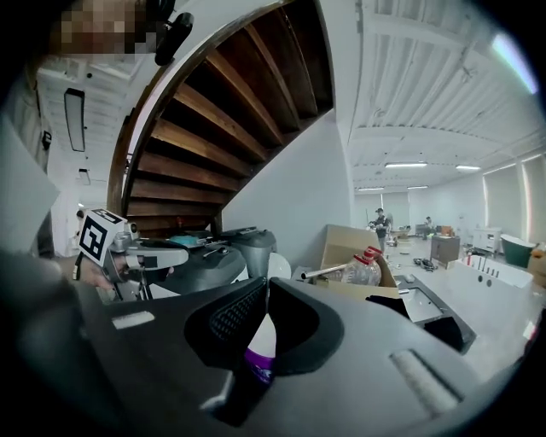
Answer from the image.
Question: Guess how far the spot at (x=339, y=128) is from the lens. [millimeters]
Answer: Somewhere near 1336 millimeters.

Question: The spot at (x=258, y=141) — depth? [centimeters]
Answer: Around 132.4 centimeters.

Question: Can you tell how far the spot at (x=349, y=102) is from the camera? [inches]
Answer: About 37.9 inches from the camera.

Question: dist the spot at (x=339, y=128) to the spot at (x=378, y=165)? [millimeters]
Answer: Estimated: 2564 millimeters.

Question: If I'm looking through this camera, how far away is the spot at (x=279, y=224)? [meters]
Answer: 1.555 meters.

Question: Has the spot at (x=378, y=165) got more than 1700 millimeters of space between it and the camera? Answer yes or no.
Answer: Yes.

